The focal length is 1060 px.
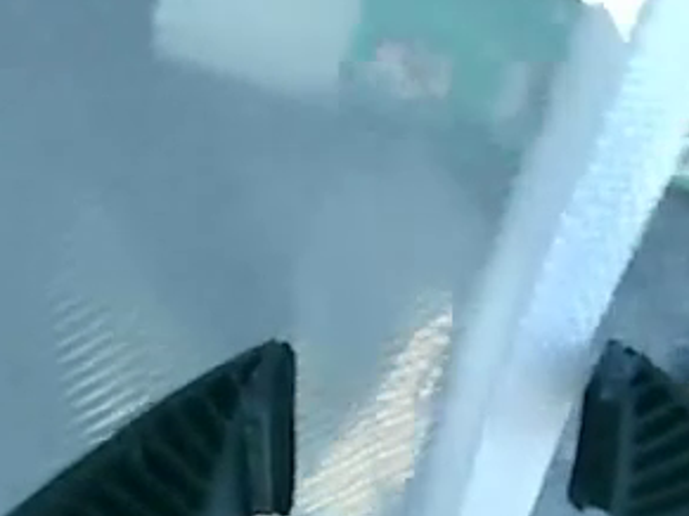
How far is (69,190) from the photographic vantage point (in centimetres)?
13.7

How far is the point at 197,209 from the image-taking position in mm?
137

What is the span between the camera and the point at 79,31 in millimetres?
125

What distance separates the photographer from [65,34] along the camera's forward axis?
126 millimetres

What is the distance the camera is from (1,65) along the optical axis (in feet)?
0.420

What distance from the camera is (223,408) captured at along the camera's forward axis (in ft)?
0.389

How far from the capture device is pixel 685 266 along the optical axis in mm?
150
